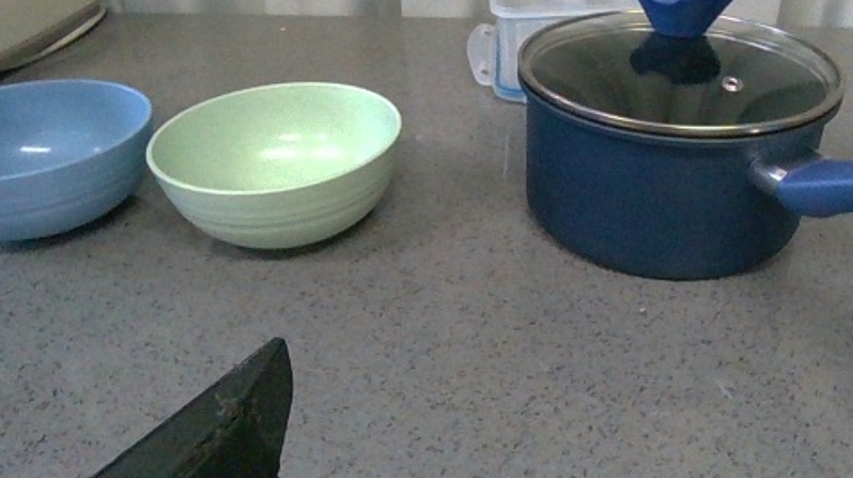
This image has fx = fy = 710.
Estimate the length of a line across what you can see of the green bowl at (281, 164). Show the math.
Real span ≈ 12.2 cm
Edges: (149, 164), (393, 164)
Span in the image = 393 - 149 = 244 px
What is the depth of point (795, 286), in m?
0.355
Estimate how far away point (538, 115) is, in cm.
35.9
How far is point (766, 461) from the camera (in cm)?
26.5
